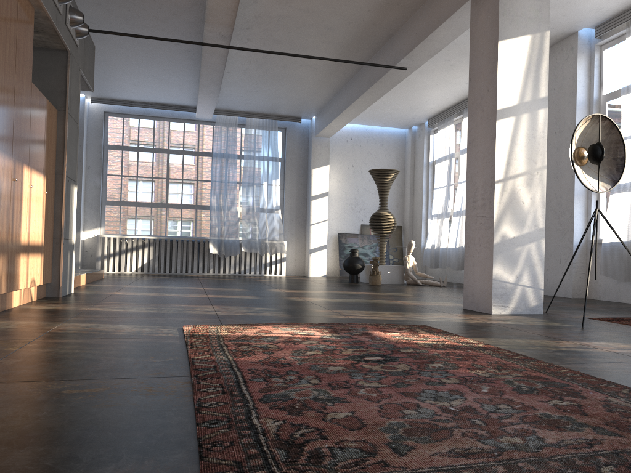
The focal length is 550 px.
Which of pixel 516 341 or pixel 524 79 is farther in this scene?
pixel 524 79

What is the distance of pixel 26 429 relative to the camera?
1.59m

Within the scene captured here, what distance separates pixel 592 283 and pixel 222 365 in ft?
22.7

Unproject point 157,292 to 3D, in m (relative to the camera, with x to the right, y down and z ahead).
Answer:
(-2.31, 0.57, 6.96)

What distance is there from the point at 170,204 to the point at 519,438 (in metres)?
12.4

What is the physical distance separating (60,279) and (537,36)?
5639 millimetres

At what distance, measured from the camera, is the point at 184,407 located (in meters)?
1.86

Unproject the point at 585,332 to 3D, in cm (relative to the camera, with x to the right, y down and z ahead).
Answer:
(186, 64, 413)

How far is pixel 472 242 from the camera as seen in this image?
5752mm

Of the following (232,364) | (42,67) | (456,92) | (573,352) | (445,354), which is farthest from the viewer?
(456,92)

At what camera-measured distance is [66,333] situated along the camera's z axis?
11.2 ft

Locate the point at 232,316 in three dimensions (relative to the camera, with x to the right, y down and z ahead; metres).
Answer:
(-0.89, 0.57, 4.60)

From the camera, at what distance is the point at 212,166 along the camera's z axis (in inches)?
519

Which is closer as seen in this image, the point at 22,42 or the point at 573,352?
the point at 573,352

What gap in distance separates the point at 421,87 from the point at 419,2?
3.72m

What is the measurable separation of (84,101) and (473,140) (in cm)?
984

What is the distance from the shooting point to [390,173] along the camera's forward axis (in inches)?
437

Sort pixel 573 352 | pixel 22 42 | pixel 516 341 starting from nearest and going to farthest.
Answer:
pixel 573 352
pixel 516 341
pixel 22 42

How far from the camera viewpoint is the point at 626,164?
737cm

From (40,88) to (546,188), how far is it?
7.16 metres

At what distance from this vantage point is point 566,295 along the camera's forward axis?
818 centimetres

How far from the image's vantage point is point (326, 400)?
198 centimetres

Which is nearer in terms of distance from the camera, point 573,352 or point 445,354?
point 445,354
